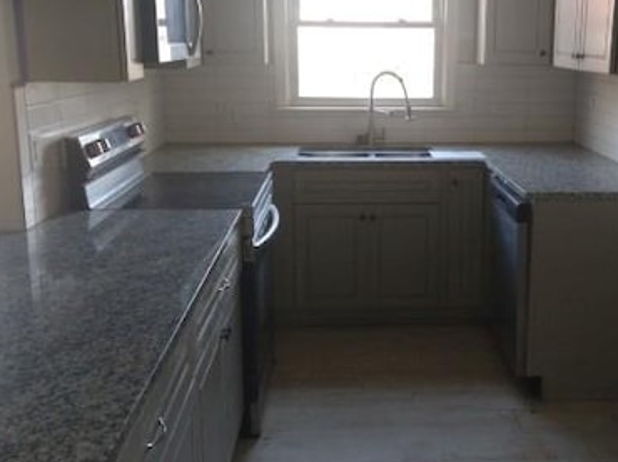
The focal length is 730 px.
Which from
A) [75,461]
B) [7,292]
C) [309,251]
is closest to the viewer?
[75,461]

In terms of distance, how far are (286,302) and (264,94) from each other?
3.90 ft

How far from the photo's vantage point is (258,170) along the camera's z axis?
333cm

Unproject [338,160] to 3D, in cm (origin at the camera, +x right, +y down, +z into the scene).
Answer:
(14, -34, 354)

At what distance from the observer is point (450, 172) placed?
353 cm

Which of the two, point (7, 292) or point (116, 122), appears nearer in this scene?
point (7, 292)

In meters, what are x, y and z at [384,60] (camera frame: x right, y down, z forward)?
(0.43, -0.97, 4.06)

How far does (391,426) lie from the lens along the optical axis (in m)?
2.77

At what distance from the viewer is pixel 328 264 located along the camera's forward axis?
3.65 m

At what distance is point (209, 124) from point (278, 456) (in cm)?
210

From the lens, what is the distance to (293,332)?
3705 millimetres

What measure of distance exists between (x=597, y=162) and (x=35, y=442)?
116 inches

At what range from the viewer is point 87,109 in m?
2.85

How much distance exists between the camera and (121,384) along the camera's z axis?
4.19 ft

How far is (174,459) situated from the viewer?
1553 millimetres

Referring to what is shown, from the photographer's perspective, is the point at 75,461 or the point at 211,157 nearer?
the point at 75,461

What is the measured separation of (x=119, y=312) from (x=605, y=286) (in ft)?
6.50

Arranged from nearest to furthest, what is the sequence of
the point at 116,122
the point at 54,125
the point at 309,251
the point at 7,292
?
the point at 7,292 < the point at 54,125 < the point at 116,122 < the point at 309,251

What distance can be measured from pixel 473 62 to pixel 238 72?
1306 millimetres

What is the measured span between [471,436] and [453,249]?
1.16 metres

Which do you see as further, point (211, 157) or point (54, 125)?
point (211, 157)

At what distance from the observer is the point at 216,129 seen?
4125mm

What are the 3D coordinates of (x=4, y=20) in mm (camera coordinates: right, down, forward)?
(-884, -617, 2198)
